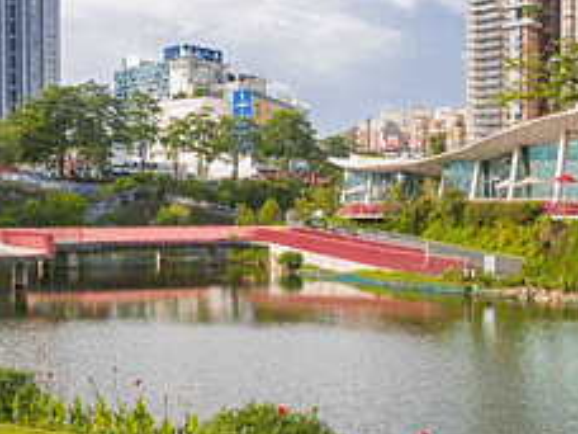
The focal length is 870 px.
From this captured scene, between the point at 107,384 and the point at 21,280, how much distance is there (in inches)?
1000

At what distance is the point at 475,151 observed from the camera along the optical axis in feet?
174

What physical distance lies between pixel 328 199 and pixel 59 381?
1969 inches

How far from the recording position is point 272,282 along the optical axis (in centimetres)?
4259

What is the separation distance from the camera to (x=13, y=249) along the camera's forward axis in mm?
38481

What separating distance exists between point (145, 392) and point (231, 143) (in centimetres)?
6110

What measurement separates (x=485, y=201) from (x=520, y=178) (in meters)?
4.04

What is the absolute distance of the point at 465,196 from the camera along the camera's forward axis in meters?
52.9

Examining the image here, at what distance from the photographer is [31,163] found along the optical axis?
7243 centimetres

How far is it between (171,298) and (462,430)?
23.3m

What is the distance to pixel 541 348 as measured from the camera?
2196 centimetres

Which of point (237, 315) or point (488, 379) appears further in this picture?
point (237, 315)

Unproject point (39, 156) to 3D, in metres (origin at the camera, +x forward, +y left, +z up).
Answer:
(71.07, 20.03, 4.77)

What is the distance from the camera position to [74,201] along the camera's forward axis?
207 feet

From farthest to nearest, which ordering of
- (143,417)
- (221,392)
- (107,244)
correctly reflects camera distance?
1. (107,244)
2. (221,392)
3. (143,417)

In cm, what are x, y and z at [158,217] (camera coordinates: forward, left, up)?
(6455, 958, -9)

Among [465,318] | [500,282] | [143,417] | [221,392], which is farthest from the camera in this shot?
[500,282]

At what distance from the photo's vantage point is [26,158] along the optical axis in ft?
233

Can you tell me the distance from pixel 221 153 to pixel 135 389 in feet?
210

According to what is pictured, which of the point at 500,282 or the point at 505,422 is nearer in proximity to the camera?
the point at 505,422

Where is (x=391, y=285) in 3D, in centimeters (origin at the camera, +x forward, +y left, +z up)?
(3878, -461, -310)

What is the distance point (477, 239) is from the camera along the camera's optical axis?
4613 centimetres

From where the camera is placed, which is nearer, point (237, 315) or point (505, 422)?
point (505, 422)
